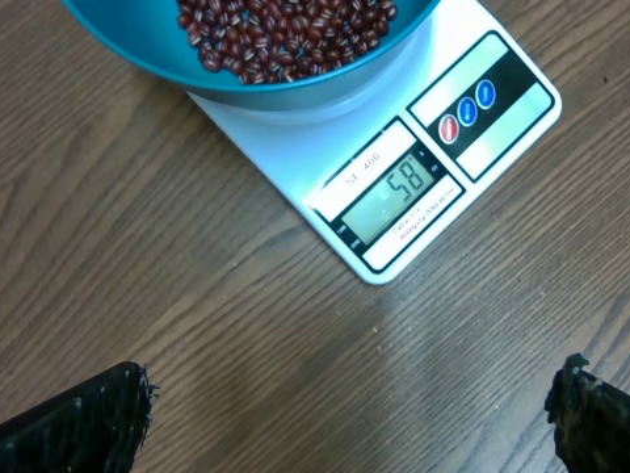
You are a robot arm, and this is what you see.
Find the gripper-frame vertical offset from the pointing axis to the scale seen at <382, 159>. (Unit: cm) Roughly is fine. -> up by 1 centimetre
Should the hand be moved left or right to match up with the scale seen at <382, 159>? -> right
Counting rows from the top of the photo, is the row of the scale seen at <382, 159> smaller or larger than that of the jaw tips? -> smaller
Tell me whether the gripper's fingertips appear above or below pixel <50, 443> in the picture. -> above
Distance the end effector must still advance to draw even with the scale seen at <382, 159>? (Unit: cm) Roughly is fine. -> 15 centimetres
